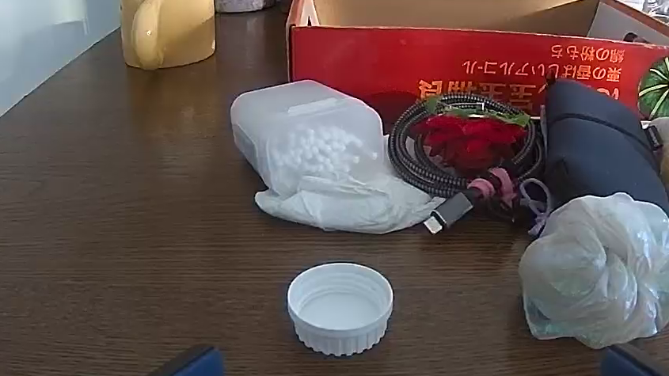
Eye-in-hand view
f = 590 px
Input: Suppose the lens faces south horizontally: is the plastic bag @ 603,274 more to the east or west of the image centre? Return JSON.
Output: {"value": "west"}
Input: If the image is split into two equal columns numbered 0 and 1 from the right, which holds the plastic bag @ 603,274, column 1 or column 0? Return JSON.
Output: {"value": "column 0"}
